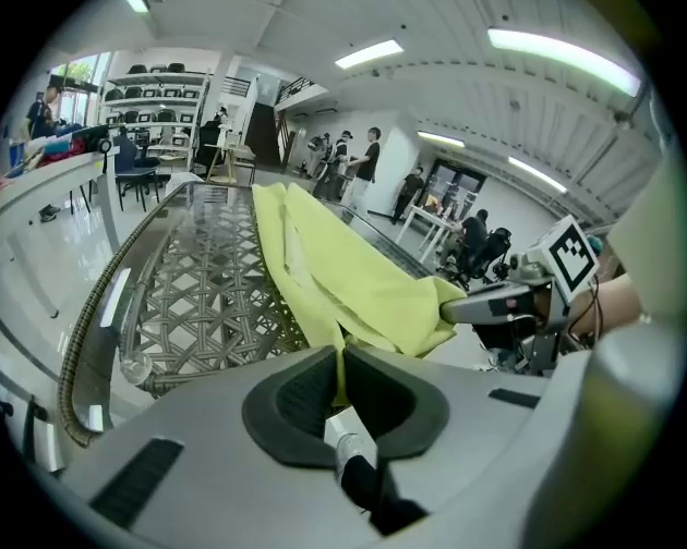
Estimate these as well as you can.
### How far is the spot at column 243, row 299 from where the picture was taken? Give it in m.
About 0.177 metres.

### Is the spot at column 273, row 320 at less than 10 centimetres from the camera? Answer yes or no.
No.

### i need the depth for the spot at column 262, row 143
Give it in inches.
About 176.0 inches.

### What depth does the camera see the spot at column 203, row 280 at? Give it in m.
About 0.168 metres.

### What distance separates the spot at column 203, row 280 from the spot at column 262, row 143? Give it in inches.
About 272.4 inches.

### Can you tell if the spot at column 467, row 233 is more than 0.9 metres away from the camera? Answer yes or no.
Yes.

